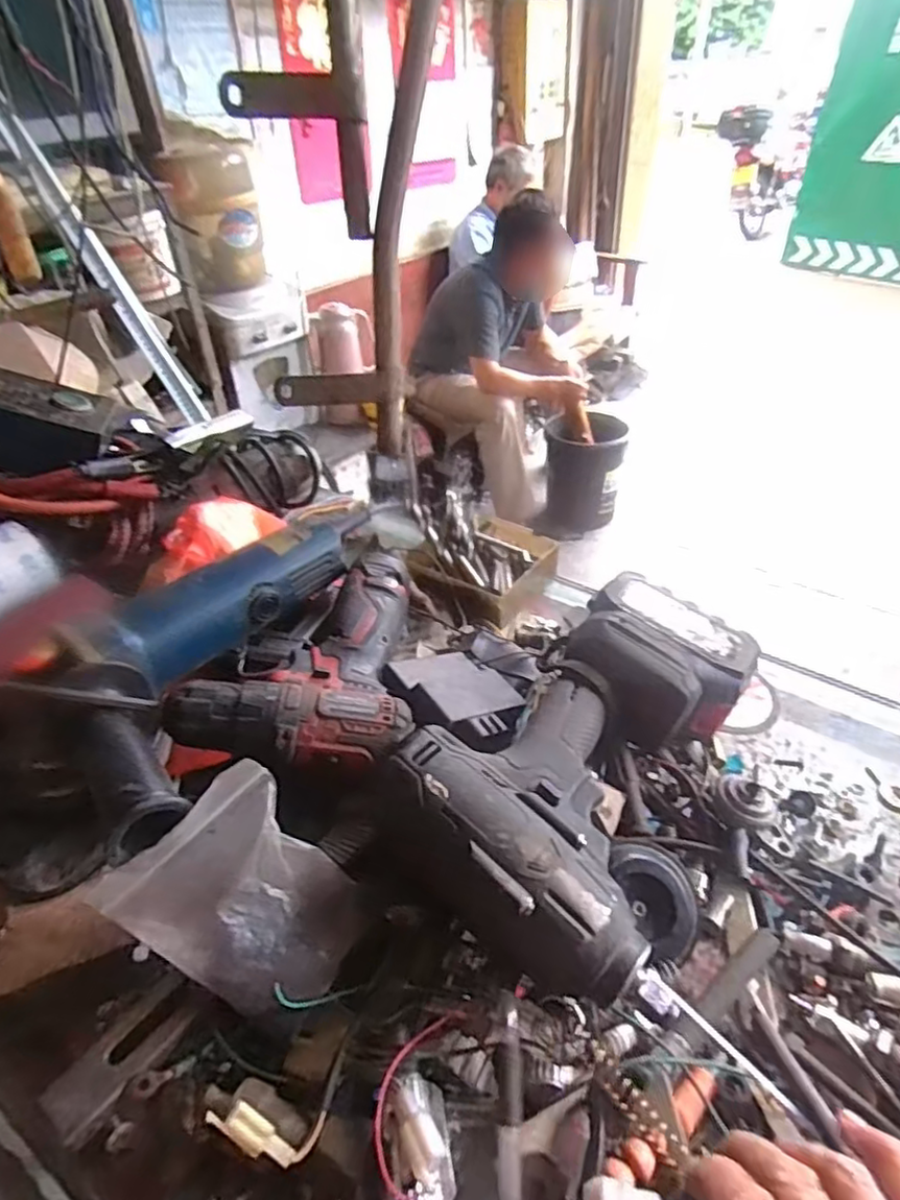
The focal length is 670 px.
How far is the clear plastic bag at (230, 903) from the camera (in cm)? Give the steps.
Edge pixels: (177, 825), (326, 993)
Physical size parallel to the image plane ≈ 11.1 cm
Size in pixels = sqrt((326 - 177)^2 + (993 - 825)^2) = 225 px
Depth = focal length * physical size / size in pixels = 670 * 11.1 / 225 = 33.1 cm
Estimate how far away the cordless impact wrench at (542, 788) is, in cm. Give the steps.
Edge pixels: (684, 601), (497, 958)
Physical size parallel to the image plane ≈ 23.5 cm
Size in pixels = sqrt((684 - 497)^2 + (958 - 601)^2) = 403 px
Depth = focal length * physical size / size in pixels = 670 * 23.5 / 403 = 39.1 cm
